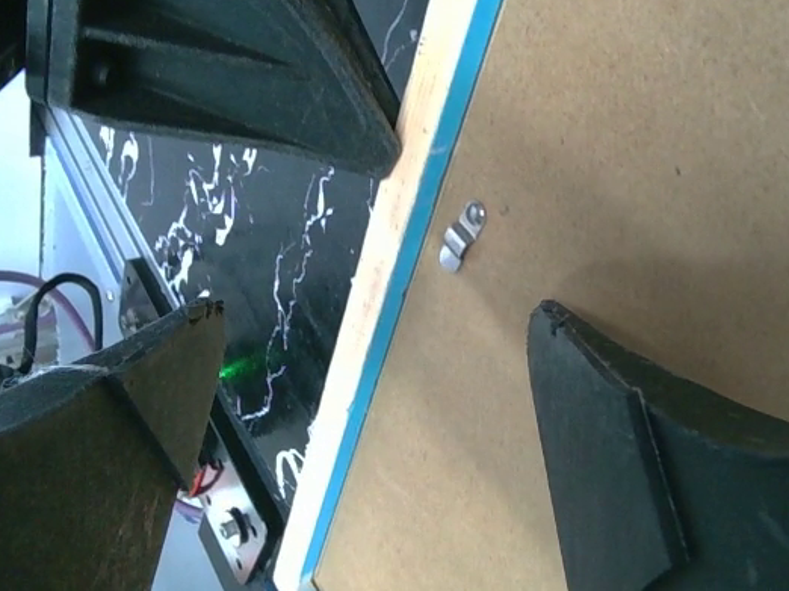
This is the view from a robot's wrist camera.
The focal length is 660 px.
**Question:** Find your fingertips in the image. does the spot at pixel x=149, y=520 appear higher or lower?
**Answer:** In the image, the spot at pixel x=149, y=520 appears lower than the fingertips.

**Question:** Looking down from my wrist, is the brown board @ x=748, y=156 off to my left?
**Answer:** nope

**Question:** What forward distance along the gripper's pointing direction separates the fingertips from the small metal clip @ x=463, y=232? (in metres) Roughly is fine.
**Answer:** Around 0.03 m forward.

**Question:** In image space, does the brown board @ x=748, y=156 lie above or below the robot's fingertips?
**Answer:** The brown board @ x=748, y=156 appears above the robot's fingertips in the photo.

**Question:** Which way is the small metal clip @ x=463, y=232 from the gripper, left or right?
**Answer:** Easy: right.

